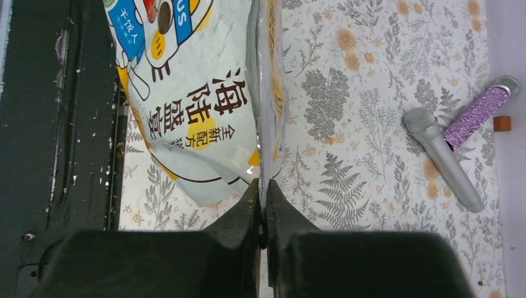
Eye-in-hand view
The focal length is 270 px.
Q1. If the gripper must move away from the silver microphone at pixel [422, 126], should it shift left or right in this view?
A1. Left

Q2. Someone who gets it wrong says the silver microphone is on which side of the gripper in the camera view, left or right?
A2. Left

